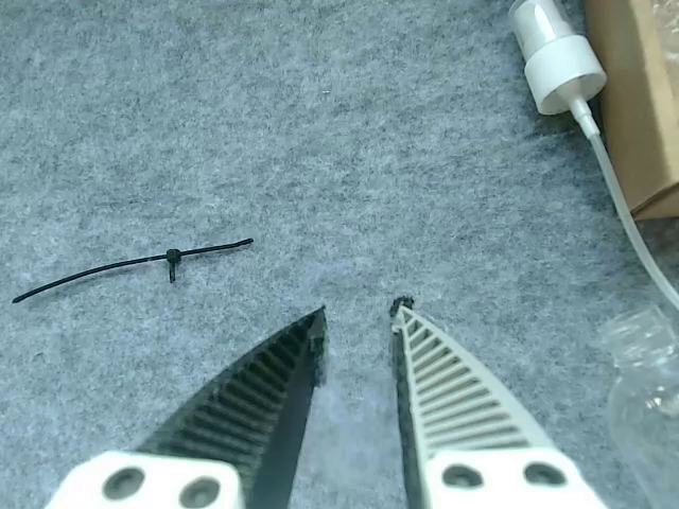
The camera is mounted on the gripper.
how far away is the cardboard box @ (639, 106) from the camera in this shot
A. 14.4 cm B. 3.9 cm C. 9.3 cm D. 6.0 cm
A. 14.4 cm
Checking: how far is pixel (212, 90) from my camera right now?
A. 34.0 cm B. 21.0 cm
B. 21.0 cm
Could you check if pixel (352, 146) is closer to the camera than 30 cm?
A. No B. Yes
B. Yes
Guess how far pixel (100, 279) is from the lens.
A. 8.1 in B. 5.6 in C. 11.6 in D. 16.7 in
A. 8.1 in
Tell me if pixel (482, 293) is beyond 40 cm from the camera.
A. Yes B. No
B. No
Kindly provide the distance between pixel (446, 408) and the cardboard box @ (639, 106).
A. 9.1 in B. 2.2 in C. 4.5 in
C. 4.5 in
